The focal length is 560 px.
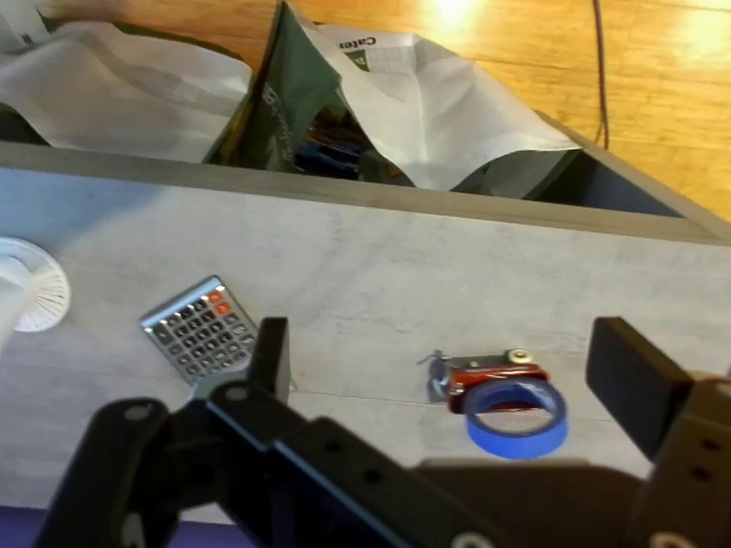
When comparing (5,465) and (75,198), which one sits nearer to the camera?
(75,198)

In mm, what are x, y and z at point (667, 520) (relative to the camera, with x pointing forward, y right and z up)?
(76, 39, -32)

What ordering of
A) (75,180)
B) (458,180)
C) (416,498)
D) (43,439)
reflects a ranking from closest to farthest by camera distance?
(416,498) → (75,180) → (43,439) → (458,180)

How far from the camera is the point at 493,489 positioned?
92mm

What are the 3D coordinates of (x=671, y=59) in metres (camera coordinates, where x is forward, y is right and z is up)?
(1.243, 0.655, 0.460)

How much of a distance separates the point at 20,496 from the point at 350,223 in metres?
0.567

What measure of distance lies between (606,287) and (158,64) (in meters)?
0.891

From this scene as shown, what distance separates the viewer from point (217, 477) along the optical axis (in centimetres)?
11.4

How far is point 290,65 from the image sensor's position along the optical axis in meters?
0.970

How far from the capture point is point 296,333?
0.585 m

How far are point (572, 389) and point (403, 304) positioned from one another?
0.734ft

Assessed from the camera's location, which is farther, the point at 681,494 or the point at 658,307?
the point at 658,307

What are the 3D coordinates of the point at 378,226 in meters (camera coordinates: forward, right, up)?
(0.536, 0.011, 0.046)

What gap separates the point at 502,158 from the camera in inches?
36.41

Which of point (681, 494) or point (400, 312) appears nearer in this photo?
point (681, 494)

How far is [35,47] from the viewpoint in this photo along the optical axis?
3.379 ft

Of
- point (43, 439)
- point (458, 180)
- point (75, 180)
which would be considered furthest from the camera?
point (458, 180)

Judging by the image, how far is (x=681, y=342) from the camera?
61.4 centimetres

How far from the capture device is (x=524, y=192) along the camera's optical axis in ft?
2.999

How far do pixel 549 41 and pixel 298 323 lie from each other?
95.4 centimetres

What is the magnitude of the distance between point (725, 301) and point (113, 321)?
2.063 feet

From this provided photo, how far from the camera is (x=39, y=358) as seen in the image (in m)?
0.589

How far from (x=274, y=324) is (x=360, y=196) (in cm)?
40.5
